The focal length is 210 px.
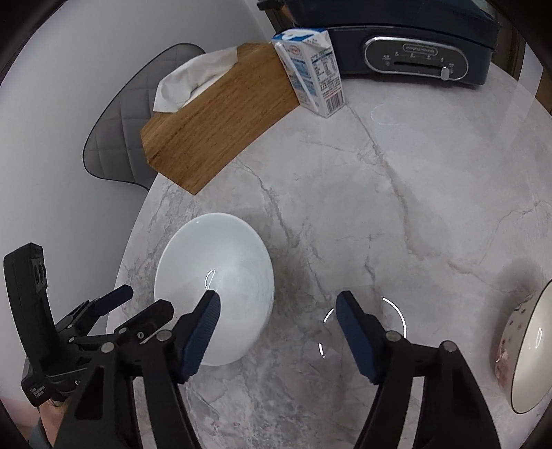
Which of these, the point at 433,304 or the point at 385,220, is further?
the point at 385,220

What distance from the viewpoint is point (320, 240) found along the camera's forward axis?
0.19 m

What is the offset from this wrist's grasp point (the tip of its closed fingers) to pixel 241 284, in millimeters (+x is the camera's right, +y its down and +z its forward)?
(-34, 5, 62)

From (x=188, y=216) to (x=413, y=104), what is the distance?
0.33 metres

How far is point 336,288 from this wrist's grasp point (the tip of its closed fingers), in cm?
6.6

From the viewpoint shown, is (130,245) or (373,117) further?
(130,245)

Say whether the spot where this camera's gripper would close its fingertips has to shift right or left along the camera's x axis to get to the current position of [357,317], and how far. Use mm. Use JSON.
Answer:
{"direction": "right", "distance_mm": 37}

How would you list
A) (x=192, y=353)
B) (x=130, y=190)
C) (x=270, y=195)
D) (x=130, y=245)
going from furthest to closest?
(x=130, y=190) > (x=130, y=245) > (x=270, y=195) > (x=192, y=353)

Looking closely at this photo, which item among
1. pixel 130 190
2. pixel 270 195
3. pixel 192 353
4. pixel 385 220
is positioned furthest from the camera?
pixel 130 190

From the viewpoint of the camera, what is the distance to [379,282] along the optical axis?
15.9 cm

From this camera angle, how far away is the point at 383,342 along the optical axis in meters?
0.07

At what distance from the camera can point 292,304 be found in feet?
0.60

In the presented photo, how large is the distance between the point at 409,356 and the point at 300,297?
0.12 metres

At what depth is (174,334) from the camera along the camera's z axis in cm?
7.6

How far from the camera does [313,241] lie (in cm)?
19.1

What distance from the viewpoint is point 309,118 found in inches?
9.21

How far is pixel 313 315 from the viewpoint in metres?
0.17

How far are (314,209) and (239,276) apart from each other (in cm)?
9.5

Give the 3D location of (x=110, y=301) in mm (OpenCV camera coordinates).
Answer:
(-120, 45, 113)

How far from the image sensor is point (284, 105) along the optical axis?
23.6 cm

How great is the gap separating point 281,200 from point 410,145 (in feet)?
0.51

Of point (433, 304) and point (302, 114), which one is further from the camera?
point (302, 114)

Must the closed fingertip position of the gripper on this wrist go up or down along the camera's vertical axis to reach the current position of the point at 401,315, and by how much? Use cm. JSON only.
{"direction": "down", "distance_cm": 2.6}

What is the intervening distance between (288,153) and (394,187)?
0.12 m

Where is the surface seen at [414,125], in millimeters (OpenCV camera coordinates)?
(159, -131, 179)

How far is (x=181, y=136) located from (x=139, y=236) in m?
0.20

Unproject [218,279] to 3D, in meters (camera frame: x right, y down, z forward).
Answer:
(-0.056, 0.040, 0.199)
